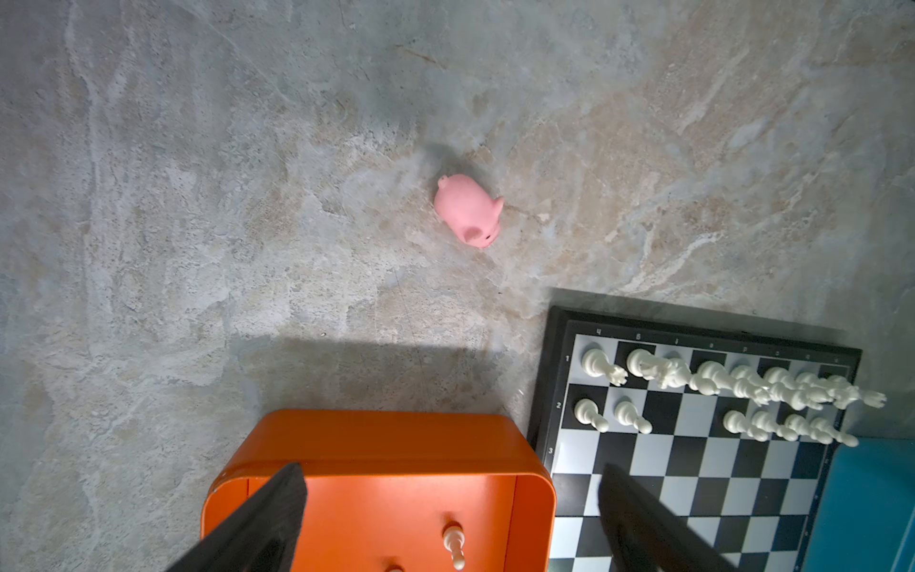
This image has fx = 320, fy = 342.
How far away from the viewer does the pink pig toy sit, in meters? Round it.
0.19

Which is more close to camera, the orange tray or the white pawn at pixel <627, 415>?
orange tray

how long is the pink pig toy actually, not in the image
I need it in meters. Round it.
0.04

